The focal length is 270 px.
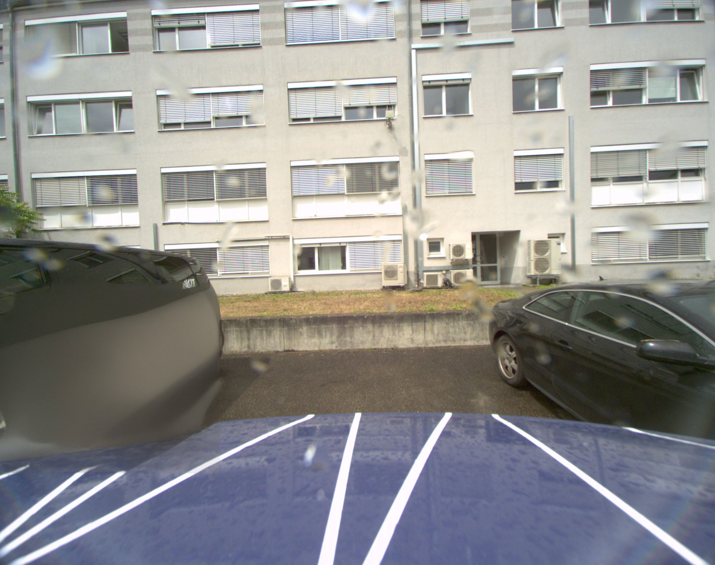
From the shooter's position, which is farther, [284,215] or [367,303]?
[284,215]

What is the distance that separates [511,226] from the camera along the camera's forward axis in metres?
10.2

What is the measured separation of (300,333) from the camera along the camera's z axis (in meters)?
5.06

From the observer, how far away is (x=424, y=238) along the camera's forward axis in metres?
10.3

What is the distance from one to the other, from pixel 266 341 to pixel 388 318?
2478 mm

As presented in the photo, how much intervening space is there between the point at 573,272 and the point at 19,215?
746 inches

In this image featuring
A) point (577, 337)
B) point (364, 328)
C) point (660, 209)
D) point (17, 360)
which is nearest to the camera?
point (17, 360)

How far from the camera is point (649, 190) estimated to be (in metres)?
10.1

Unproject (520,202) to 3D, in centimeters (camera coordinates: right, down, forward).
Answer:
(622, -305, 1018)

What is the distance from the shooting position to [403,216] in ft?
33.6

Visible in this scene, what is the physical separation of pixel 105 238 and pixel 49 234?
2.30 metres

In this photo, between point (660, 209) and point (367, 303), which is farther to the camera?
point (660, 209)

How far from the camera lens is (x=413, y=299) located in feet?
28.5

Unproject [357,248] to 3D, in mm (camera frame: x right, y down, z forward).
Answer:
(0, -1323, 10525)

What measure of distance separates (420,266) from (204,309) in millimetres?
7912

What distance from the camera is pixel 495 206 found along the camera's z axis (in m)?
10.2

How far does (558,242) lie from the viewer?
9751 mm

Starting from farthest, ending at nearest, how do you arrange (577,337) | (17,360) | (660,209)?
(660,209)
(577,337)
(17,360)

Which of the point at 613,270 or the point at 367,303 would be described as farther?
the point at 613,270

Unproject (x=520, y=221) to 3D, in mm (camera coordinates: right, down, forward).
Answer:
(6249, -2316, 10173)

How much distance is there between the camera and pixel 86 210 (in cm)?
1086

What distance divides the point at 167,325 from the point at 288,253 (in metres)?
7.64

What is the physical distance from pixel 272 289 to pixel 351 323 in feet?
19.7
